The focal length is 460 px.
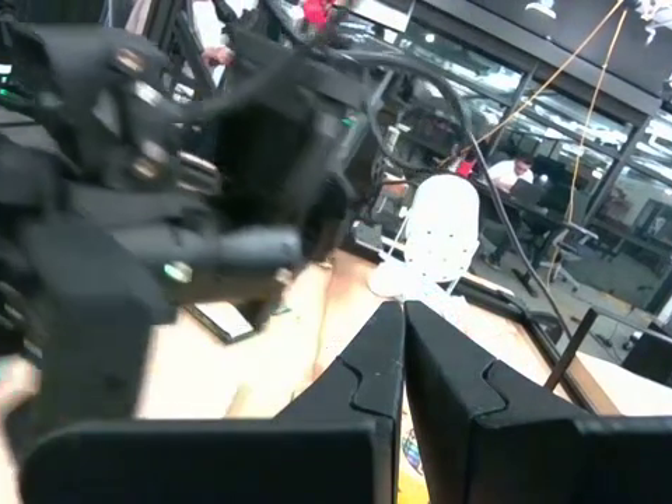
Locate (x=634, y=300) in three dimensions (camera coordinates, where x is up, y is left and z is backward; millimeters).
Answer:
(-468, -2889, -4166)

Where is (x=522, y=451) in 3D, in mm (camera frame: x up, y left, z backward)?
(-21, -20, -46)

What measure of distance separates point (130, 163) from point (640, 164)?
4716mm

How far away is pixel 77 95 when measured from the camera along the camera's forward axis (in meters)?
0.151

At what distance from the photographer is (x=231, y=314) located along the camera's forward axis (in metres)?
0.437

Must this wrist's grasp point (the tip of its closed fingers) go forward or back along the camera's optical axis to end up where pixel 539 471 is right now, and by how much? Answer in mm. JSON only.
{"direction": "back", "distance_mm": 66}

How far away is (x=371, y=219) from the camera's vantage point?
885 mm

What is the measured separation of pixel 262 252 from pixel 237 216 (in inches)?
0.83

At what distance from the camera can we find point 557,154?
12.950 feet

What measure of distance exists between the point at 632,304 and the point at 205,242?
4.977m

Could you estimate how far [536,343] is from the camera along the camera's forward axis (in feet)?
2.349

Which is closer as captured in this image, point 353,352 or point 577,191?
point 353,352

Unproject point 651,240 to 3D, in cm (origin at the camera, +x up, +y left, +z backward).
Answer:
(11.0, -294.3, -399.9)

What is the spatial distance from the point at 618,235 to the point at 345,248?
4.192 m

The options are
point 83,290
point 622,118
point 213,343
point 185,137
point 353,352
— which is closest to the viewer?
point 353,352

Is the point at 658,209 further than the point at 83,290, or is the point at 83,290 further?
the point at 658,209

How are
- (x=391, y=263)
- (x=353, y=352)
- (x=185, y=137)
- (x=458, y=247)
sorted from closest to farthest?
(x=353, y=352) < (x=185, y=137) < (x=458, y=247) < (x=391, y=263)

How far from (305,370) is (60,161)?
29.9 cm

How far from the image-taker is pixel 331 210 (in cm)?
26.6

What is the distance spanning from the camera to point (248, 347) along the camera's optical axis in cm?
41.7

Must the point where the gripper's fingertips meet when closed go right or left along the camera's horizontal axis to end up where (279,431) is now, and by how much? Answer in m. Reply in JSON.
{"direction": "left", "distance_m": 0.023}

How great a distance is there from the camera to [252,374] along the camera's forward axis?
15.22 inches

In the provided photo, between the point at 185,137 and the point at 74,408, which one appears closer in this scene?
the point at 74,408

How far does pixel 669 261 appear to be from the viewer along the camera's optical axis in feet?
13.176

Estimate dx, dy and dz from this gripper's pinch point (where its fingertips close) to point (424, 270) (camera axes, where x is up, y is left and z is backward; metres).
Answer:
(-0.009, -0.106, -0.521)

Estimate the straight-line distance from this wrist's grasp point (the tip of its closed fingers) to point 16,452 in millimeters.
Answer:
108

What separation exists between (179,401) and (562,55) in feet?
14.369
